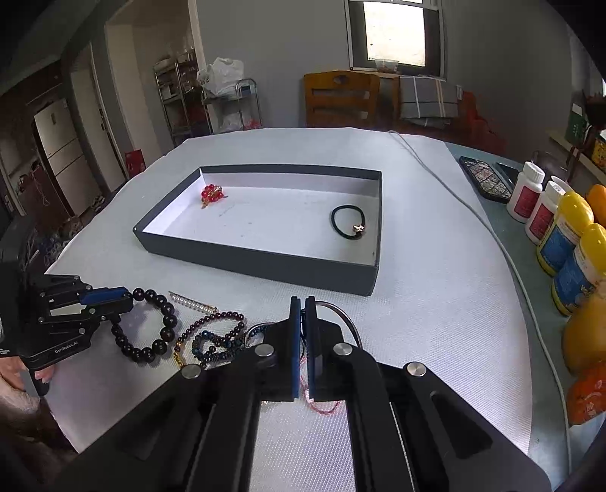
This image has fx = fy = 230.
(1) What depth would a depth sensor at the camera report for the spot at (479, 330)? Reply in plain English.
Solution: 155 mm from the camera.
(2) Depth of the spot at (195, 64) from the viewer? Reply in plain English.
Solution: It's about 1700 mm away.
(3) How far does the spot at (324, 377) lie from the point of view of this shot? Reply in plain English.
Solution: 68 mm, roughly.
